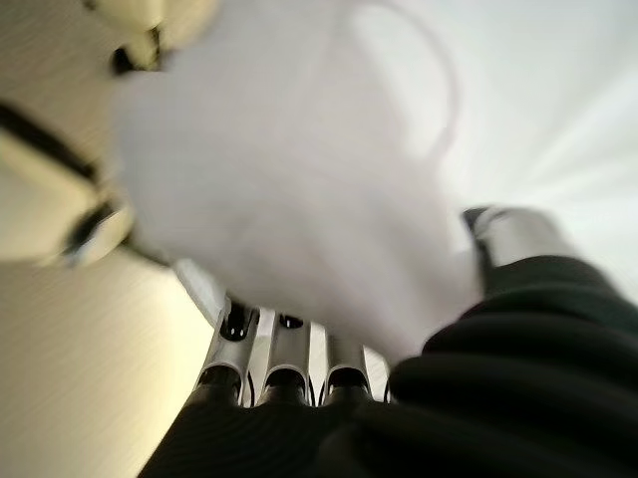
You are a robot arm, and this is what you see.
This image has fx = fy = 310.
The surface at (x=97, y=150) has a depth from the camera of 437 mm.
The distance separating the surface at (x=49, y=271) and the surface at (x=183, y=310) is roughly 179 mm.
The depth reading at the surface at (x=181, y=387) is 416 mm.
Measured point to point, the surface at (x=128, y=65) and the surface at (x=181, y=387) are 477 mm apart.
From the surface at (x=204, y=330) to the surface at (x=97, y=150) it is 297 mm.
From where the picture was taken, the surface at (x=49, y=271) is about 404 mm away.
